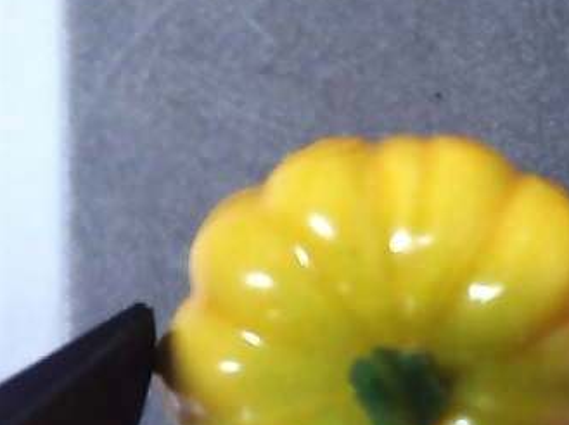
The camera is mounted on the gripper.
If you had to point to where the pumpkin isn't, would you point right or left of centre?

left

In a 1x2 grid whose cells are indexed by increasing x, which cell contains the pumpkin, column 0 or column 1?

column 1

